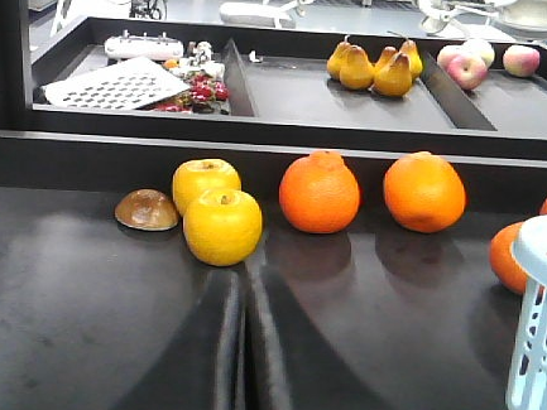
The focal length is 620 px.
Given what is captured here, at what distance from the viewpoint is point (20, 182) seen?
2.531ft

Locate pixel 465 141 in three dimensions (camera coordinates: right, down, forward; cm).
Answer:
(27.4, -9.1, 91.3)

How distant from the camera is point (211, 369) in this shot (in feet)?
0.272

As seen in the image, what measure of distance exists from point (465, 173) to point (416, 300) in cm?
25.2

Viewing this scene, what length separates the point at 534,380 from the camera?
0.465m

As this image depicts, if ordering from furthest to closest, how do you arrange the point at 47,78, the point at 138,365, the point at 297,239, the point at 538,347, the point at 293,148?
the point at 47,78, the point at 293,148, the point at 297,239, the point at 138,365, the point at 538,347

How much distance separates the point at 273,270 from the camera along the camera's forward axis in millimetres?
663

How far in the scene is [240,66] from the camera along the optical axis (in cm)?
123.5

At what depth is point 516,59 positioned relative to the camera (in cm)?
147.9

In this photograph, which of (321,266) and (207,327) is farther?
(321,266)

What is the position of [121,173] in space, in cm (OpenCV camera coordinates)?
(-19.2, -3.9, 78.1)

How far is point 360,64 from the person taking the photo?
4.217ft

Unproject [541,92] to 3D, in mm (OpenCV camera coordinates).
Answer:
(585, -248, 1400)

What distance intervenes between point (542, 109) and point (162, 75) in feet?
2.508

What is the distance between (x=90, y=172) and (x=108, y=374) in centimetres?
34.4

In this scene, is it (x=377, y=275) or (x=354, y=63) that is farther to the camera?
(x=354, y=63)

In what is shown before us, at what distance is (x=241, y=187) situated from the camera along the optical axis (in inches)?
31.59

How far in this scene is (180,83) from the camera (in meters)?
1.074

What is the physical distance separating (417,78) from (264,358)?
4.670 feet

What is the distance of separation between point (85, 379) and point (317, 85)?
947 mm

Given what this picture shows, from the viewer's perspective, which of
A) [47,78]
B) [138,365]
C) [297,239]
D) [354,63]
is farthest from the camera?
[354,63]

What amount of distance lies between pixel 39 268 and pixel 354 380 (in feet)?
1.919

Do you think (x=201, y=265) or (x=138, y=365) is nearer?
(x=138, y=365)
